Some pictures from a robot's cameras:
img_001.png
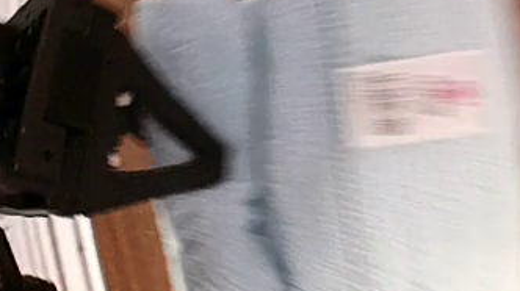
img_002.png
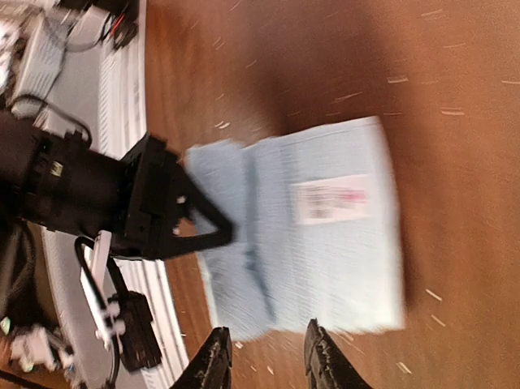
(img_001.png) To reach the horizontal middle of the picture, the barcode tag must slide left.
